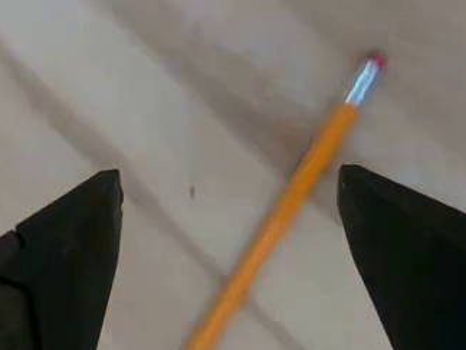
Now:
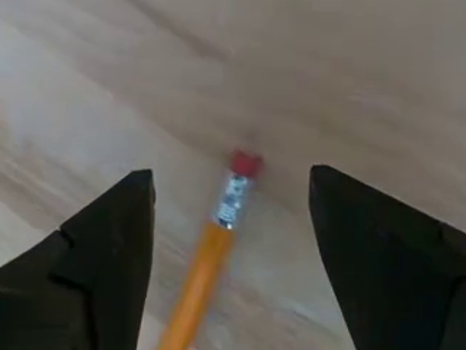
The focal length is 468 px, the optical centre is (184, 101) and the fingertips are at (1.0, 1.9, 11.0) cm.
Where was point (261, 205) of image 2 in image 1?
[382, 100]
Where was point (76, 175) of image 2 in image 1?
[234, 55]
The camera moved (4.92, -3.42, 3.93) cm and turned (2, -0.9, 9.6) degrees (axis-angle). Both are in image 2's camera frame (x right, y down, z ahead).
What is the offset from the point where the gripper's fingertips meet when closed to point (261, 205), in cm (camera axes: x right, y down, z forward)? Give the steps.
Match in image 1: (382, 100)
Lens distortion: small
With the camera's turn undone = (382, 100) rotated by (-2, 0.9, -9.6) degrees = (389, 82)
Parallax in x = 389 - 261 = 128 px
Pixels from centre = 389 - 184 = 205 px
Depth = (focal length · move right - pixels from centre · move ahead) / parallax = (468 · 4.92 - 205 · 3.93) / 128 = (2302.56 - 805.65) / 128 = 1496.91 / 128 = 11.7 cm
Right of the camera = (x - centre x) · depth / focal length = (261 - 184) · 11.7 / 468 = 1.9 cm
Down from the camera = (y - centre y) · depth / focal length = (205 - 101) · 11.7 / 468 = 2.6 cm
From the fingertips = (right, down, depth) - fingertips = (1.9, 2.6, 11.7) - (1.0, 1.9, 11.0) = (0.9, 0.7, 0.7) cm
Between the fingers? yes
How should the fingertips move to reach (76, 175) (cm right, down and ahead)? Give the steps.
Match in image 1: (234, 55)
Lens distortion: small
With the camera's turn undone = (234, 55) rotated by (-2, 0.9, -9.6) degrees = (234, 63)
Parallax in x = 234 - 76 = 158 px
Pixels from centre = 234 - 184 = 50 px
Depth = (focal length · move right - pixels from centre · move ahead) / parallax = (468 · 4.92 - 50 · 3.93) / 158 = (2302.56 - 196.5) / 158 = 2106.06 / 158 = 13.3 cm
Right of the camera = (x - centre x) · depth / focal length = (76 - 184) · 13.3 / 468 = -3.1 cm
Down from the camera = (y - centre y) · depth / focal length = (175 - 101) · 13.3 / 468 = 2.1 cm
From the fingertips = (right, down, depth) - fingertips = (-3.1, 2.1, 13.3) - (1.0, 1.9, 11.0) = (-4.1, 0.2, 2.3) cm
Between the fingers? no
